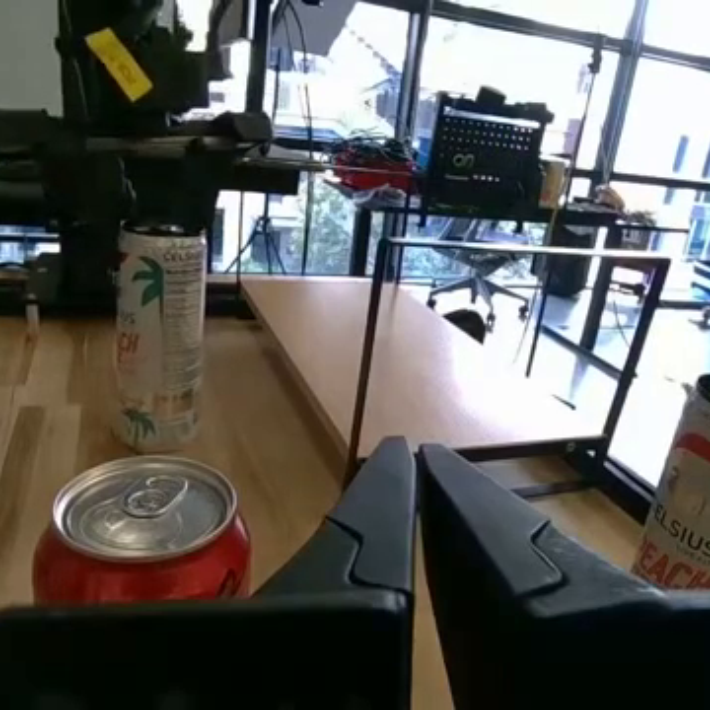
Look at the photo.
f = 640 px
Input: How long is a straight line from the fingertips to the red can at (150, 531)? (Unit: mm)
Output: 110 mm
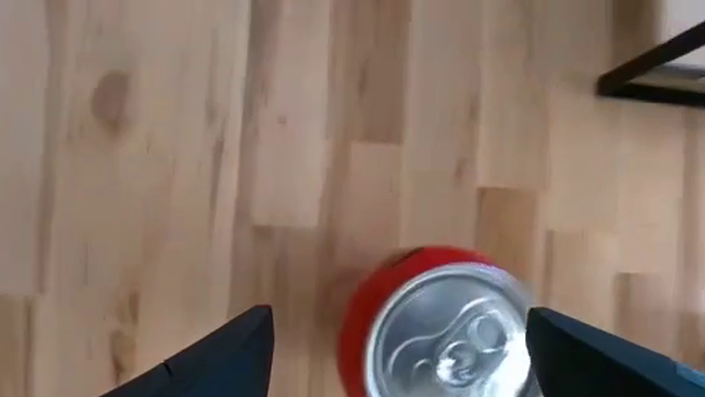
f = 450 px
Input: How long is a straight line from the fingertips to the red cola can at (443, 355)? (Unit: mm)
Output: 19 mm
